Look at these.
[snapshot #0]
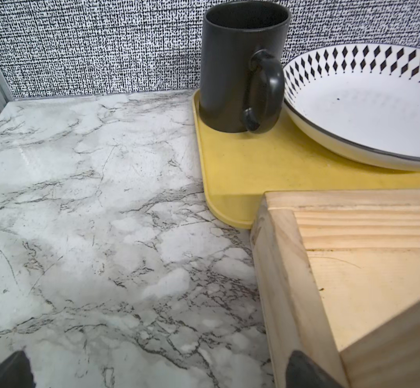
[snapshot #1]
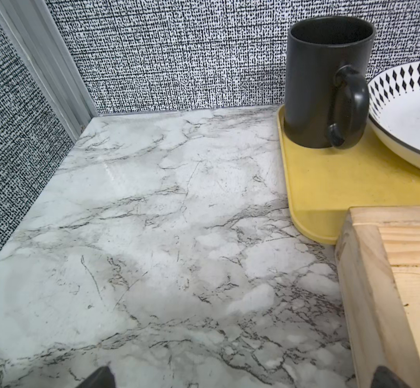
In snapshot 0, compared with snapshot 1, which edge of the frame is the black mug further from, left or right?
right

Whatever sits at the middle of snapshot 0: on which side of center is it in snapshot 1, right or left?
right

